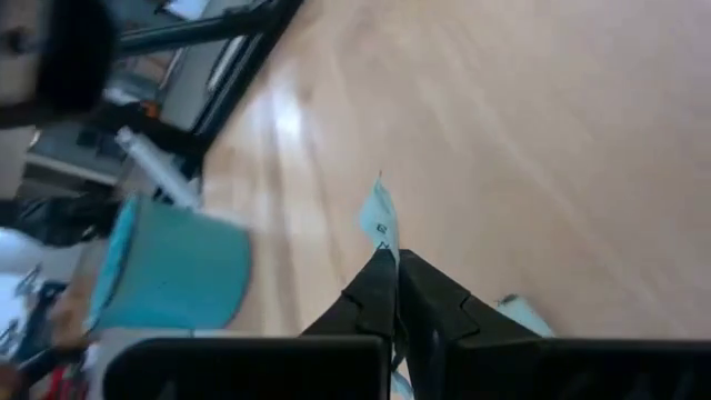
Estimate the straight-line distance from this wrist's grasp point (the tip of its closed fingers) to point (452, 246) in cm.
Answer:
6.1

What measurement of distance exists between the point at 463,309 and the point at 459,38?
172 mm

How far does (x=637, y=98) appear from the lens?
0.122 metres

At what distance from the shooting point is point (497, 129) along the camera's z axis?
16.1cm

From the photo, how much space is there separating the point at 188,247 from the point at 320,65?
188 millimetres

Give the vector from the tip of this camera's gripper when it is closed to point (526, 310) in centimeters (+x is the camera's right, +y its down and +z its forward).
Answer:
(5.0, 2.0, 1.8)

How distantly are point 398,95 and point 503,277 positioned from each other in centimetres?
13.0

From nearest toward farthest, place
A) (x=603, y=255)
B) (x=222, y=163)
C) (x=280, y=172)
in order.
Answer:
(x=603, y=255)
(x=280, y=172)
(x=222, y=163)

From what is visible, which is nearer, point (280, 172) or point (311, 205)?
point (311, 205)

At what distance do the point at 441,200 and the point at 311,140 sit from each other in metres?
0.148

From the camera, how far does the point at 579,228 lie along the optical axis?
124 mm

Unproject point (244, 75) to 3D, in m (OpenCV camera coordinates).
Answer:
(-0.139, -0.158, 0.446)

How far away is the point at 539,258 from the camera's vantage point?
0.131 m

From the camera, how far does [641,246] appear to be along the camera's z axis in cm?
11.0

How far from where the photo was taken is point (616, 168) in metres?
0.121

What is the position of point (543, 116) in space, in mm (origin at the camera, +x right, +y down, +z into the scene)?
(76, -35, 146)

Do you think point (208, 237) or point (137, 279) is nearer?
point (137, 279)

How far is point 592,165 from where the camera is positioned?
127 millimetres

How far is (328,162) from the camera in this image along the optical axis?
0.855ft

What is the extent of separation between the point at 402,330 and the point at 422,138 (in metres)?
0.126

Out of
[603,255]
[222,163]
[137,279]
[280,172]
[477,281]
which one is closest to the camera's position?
[603,255]

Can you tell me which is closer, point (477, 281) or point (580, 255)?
point (580, 255)

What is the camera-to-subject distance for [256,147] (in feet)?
1.238

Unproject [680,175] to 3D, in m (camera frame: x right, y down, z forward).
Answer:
(0.097, -0.008, 0.107)

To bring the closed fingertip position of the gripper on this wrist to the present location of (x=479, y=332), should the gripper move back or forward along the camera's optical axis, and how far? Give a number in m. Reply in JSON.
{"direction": "back", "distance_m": 0.050}

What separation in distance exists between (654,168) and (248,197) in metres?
0.315

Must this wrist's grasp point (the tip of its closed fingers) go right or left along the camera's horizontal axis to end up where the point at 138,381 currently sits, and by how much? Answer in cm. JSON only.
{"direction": "left", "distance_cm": 3.3}
